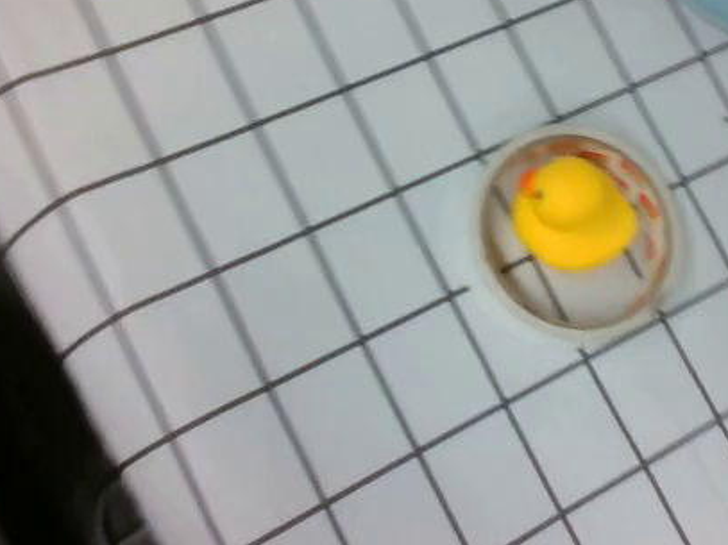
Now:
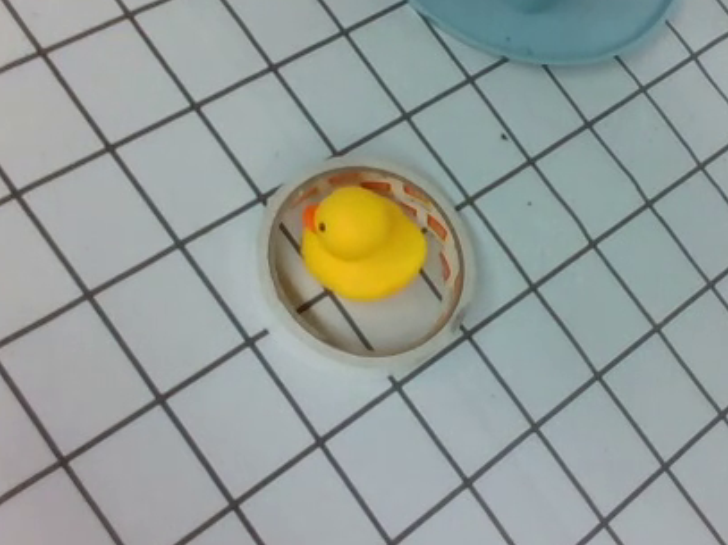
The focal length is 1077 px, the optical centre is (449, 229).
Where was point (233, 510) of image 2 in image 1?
[416, 456]
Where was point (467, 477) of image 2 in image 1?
[644, 459]
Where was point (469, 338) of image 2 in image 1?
[664, 322]
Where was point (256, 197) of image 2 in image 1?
[473, 154]
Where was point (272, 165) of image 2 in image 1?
[494, 124]
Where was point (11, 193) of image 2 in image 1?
[249, 124]
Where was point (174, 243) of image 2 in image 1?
[391, 191]
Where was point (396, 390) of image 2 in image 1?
[585, 363]
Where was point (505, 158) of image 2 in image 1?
[726, 142]
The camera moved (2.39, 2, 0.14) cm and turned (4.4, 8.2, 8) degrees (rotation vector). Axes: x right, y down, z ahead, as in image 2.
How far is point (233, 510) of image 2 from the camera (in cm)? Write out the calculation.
Match in image 1: (416, 456)
Lens distortion: small
Without the rotation = (416, 456) rotated by (-4.4, -8.2, -8) degrees = (297, 561)
Parallax in x = 297 - 233 = 64 px
Pixels from centre = 297 - 449 = -152 px
Depth = (focal length * move right - pixels from centre * move ahead) / parallax = (1077 * 2.39 - (-152) * 0.14) / 64 = (2574.03 - (-21.28)) / 64 = 2595.31 / 64 = 40.6 cm
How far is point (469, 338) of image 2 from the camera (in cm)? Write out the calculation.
Match in image 1: (664, 322)
Lens distortion: small
Without the rotation = (664, 322) rotated by (-4.4, -8.2, -8) degrees = (525, 383)
Parallax in x = 525 - 469 = 56 px
Pixels from centre = 525 - 449 = 76 px
Depth = (focal length * move right - pixels from centre * move ahead) / parallax = (1077 * 2.39 - 76 * 0.14) / 56 = (2574.03 - 10.64) / 56 = 2563.39 / 56 = 45.8 cm
